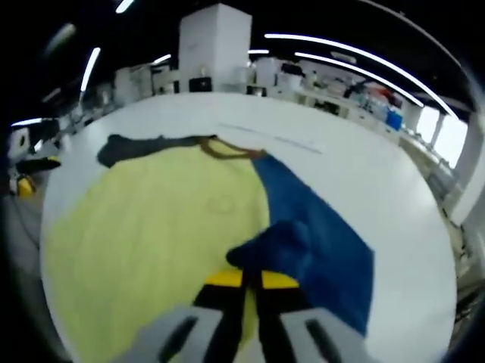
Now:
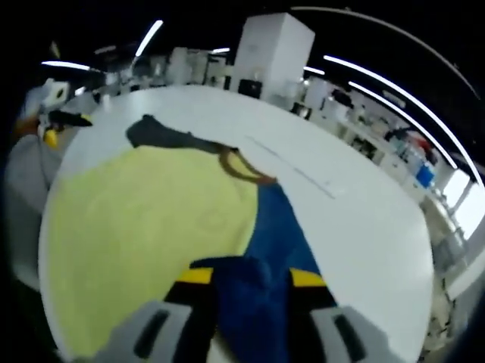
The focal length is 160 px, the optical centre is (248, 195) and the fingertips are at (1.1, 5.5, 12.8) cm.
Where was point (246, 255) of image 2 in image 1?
[273, 223]
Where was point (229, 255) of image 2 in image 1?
[255, 232]
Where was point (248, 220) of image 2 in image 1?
[257, 194]
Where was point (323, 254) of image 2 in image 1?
[338, 202]
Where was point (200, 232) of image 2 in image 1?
[213, 221]
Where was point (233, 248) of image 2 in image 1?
[256, 224]
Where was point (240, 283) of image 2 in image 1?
[283, 249]
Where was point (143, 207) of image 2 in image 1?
[141, 219]
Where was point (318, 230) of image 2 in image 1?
[322, 182]
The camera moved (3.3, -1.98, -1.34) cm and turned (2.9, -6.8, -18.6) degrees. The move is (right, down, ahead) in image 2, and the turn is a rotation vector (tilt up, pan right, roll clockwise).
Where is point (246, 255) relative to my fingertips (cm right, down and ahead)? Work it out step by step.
In image 1: (273, 223)
Lens distortion: small
With the camera's turn undone = (273, 223) rotated by (-2.9, 6.8, 18.6) degrees = (281, 242)
Parallax in x = 281 - 246 = 35 px
Pixels from centre = 281 - 248 = 33 px
Depth = (focal length * move right - pixels from centre * move ahead) / parallax = (160 * 3.3 - 33 * (-1.34)) / 35 = (528 - (-44.22)) / 35 = 572.22 / 35 = 16.3 cm
Right of the camera ≈ -0.3 cm
Down from the camera ≈ 6.4 cm
From the fingertips = (right, down, depth) - fingertips = (-0.3, 6.4, 16.3) - (1.1, 5.5, 12.8) = (-1.4, 0.9, 3.5) cm
Is that point where the fingertips would close? no
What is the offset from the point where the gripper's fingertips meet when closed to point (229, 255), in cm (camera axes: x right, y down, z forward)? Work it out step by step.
In image 1: (255, 232)
Lens distortion: small
With the camera's turn undone = (255, 232) rotated by (-2.9, 6.8, 18.6) degrees = (260, 244)
Parallax in x = 260 - 229 = 31 px
Pixels from centre = 260 - 248 = 12 px
Depth = (focal length * move right - pixels from centre * move ahead) / parallax = (160 * 3.3 - 12 * (-1.34)) / 31 = (528 - (-16.08)) / 31 = 544.08 / 31 = 17.6 cm
Right of the camera ≈ -2.3 cm
Down from the camera ≈ 7.0 cm
From the fingertips = (right, down, depth) - fingertips = (-2.3, 7.0, 17.6) - (1.1, 5.5, 12.8) = (-3.4, 1.5, 4.8) cm
Is that point where the fingertips would close? no
